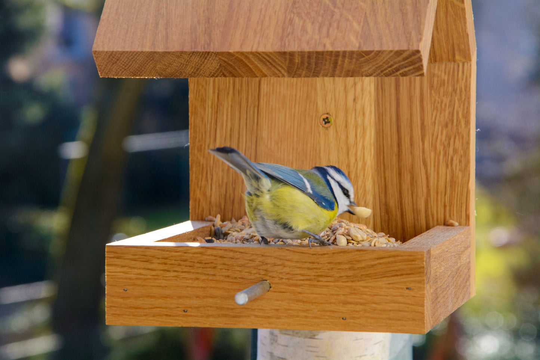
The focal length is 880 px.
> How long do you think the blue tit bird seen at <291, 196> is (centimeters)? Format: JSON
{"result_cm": 10.4}
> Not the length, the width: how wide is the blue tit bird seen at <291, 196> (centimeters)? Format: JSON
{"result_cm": 4.8}
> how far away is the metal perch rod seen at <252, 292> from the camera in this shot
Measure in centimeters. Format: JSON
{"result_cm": 55.0}
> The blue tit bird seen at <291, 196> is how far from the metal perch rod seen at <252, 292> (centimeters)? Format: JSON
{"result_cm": 7.4}
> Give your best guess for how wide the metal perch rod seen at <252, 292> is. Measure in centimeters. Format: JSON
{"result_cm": 0.8}
